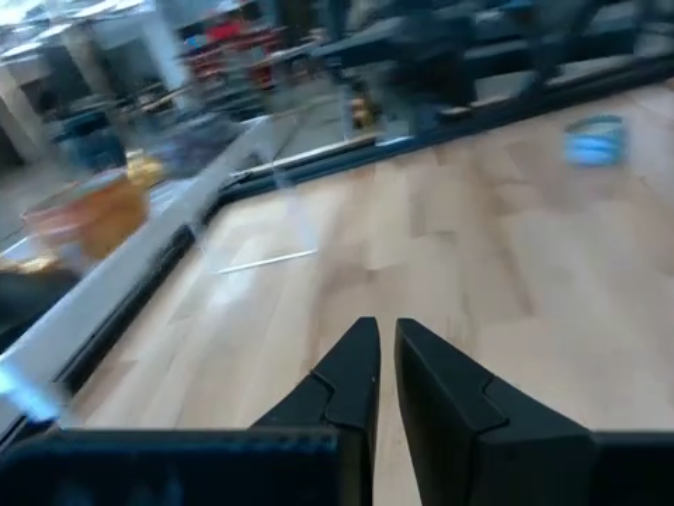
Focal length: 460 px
### Please compute the straight-line distance between point x=476, y=293 and point x=176, y=360. [cm] Answer in JSON.
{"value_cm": 28.4}

### Tell me the distance from the viewpoint to point x=176, y=360. [cm] Answer in JSON.
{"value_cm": 43.5}

### Find out if point x=138, y=229 is farther than 30 cm from the camera
Answer in JSON.
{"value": false}

### Give me the depth of point x=93, y=31. [cm] Answer in JSON.
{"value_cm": 323.9}

### Which one is more in the foreground, point x=413, y=415 or point x=535, y=264? Answer in JSON.
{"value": "point x=413, y=415"}

### What is the depth value of point x=494, y=446? [cm] Answer in JSON.
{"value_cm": 5.3}

### How far into the scene is point x=476, y=293, counting from the camera? [cm] Answer in JSON.
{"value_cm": 36.4}

